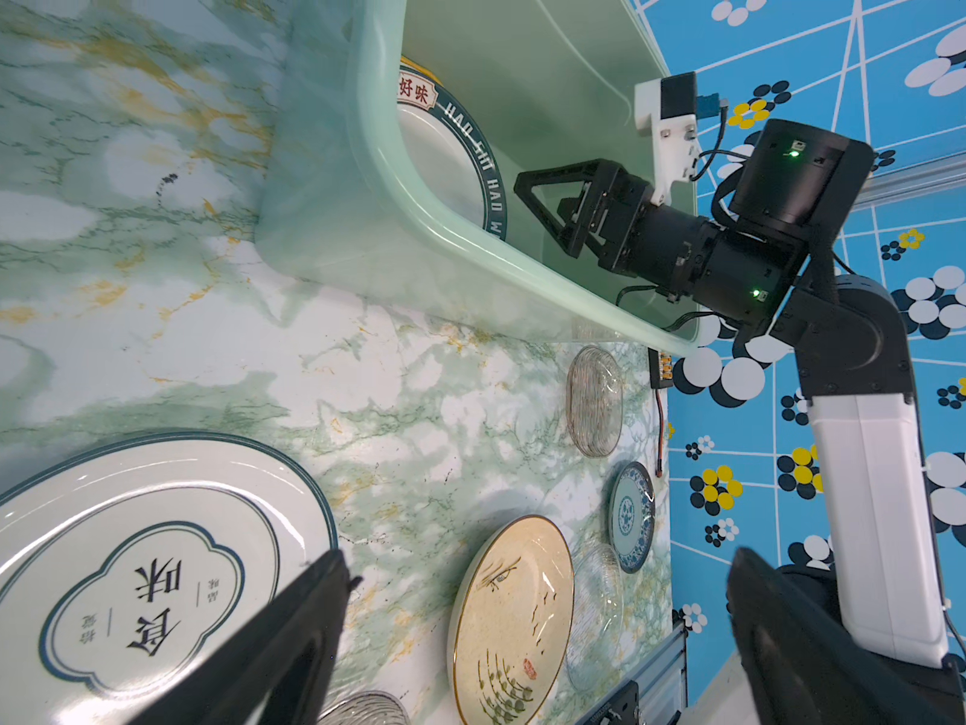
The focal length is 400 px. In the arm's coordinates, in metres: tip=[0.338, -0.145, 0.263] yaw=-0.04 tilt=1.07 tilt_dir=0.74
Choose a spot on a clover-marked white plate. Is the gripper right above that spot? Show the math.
Clover-marked white plate: at (107, 572)
Going straight down, the gripper lands at: (207, 485)
Offset right in the picture ~ -0.034 m
Offset up in the picture ~ -0.036 m
Picture right, in the arm's axes = (cos(yaw), sin(yaw)) = (cos(-0.04), sin(-0.04)) = (0.999, -0.040)
Picture up, in the arm's axes = (-sin(yaw), cos(yaw)) = (0.040, 0.999)
Move = offset right * picture right + offset up * picture up = -0.034 * (0.999, -0.040) + (-0.036) * (0.040, 0.999) = (-0.035, -0.035) m
Goal = tip + move = (0.338, -0.145) + (-0.035, -0.035) = (0.303, -0.180) m
Distance to move = sqrt((-0.035)**2 + (-0.035)**2) = 0.049 m
Lined up (within 0.02 m)? 0.049 >= 0.02, so no
